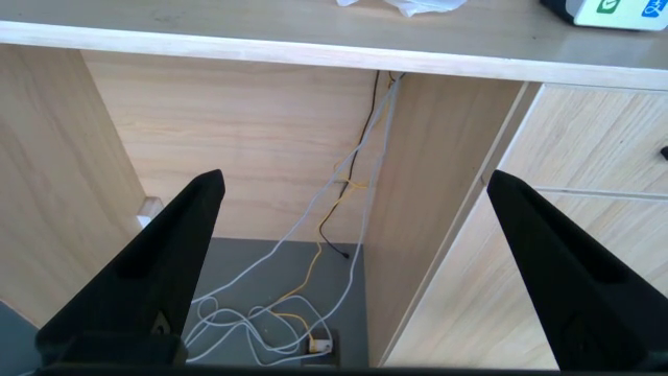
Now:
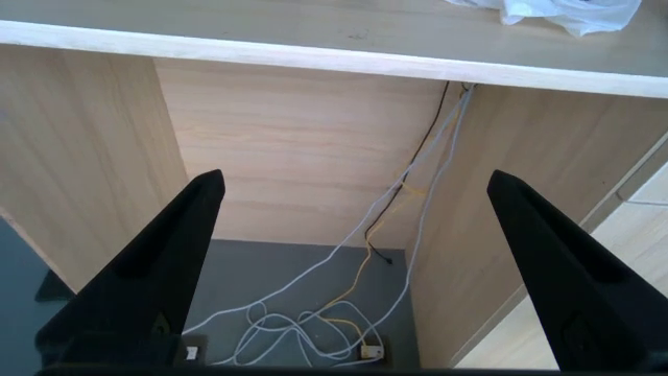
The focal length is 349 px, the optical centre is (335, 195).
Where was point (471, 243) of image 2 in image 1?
[398, 235]
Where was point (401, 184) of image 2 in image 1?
[347, 177]
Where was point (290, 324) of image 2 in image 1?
[240, 319]
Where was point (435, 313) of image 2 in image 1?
[378, 307]
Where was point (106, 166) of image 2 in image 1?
[21, 160]
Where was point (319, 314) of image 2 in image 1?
[270, 309]
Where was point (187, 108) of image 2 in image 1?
[124, 103]
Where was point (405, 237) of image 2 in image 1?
[356, 231]
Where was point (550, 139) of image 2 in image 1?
[446, 126]
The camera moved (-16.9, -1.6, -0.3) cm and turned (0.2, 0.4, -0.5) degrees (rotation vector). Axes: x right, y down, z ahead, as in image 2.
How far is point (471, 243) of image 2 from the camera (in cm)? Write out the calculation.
Match in image 1: (398, 235)
Lens distortion: small
With the camera's turn undone = (398, 235) rotated by (-0.2, -0.4, 0.5) degrees = (395, 237)
Shift in x = 395 - 471 = -76 px
Pixels from centre = 395 - 335 = 60 px
Depth = (focal length * move right - pixels from centre * move ahead) / shift = (349 * (-16.9) - 60 * (-0.3)) / (-76) = (-5898.1 - (-18)) / (-76) = -5880.1 / (-76) = 77.4 cm
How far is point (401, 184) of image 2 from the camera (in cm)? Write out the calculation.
Match in image 1: (347, 177)
Lens distortion: small
With the camera's turn undone = (347, 177) rotated by (-0.2, -0.4, 0.5) degrees = (345, 178)
Shift in x = 345 - 401 = -56 px
Pixels from centre = 345 - 335 = 10 px
Depth = (focal length * move right - pixels from centre * move ahead) / shift = (349 * (-16.9) - 10 * (-0.3)) / (-56) = (-5898.1 - (-3)) / (-56) = -5895.1 / (-56) = 105.3 cm
